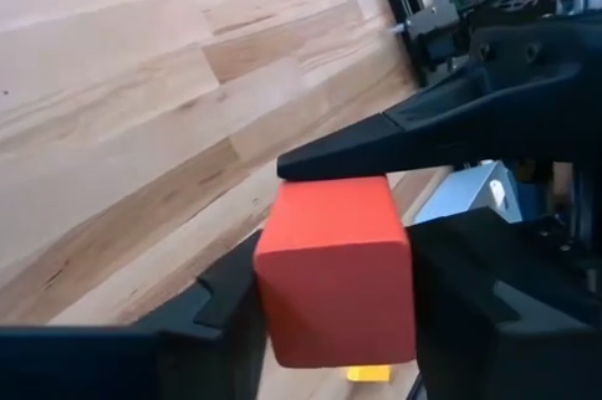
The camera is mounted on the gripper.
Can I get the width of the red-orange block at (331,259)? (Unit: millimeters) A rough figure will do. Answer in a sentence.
A grasp on the red-orange block at (331,259) requires a jaw opening of about 29 mm.
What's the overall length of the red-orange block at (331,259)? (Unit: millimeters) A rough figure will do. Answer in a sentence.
Tip to tip, the red-orange block at (331,259) measures about 45 mm.
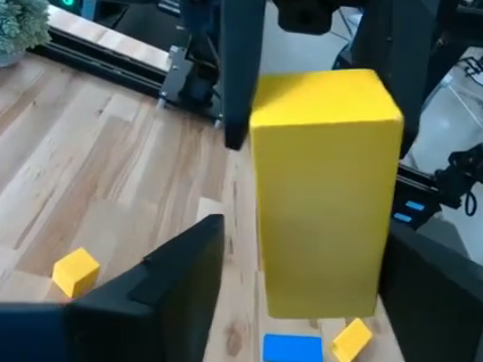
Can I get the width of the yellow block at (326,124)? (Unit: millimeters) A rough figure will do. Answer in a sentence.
A grasp on the yellow block at (326,124) requires a jaw opening of about 30 mm.
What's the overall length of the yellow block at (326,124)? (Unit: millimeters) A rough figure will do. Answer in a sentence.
Tip to tip, the yellow block at (326,124) measures about 67 mm.
